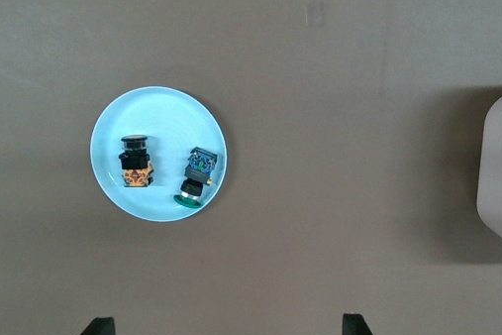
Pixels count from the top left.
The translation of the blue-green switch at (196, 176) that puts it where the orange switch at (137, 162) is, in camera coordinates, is 78mm left, 20mm up and 2mm back.
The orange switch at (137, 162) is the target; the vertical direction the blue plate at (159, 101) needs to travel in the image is down.
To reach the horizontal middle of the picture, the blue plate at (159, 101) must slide right.
